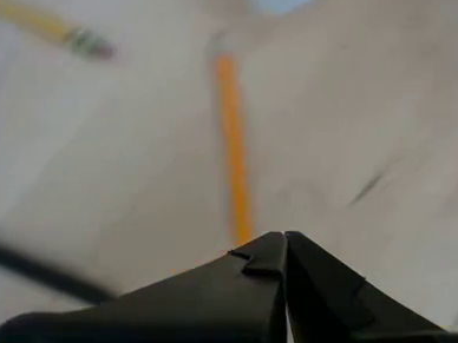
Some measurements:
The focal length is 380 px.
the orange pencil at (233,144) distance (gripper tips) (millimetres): 106
